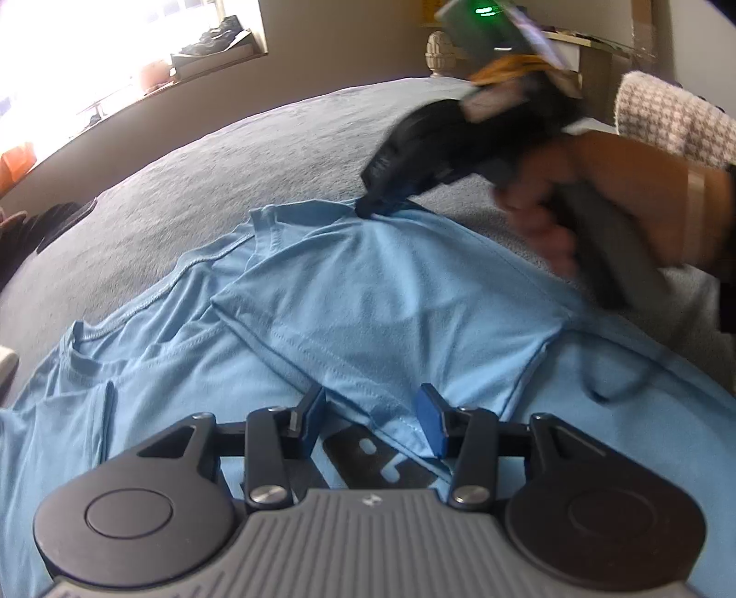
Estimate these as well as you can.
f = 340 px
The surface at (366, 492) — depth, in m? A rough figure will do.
0.06 meters
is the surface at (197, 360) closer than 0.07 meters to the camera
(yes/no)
No
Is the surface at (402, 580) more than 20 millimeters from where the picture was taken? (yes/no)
Yes
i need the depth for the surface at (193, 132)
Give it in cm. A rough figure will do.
106 centimeters
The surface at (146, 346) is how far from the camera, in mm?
198 millimeters
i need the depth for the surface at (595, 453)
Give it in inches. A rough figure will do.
3 inches
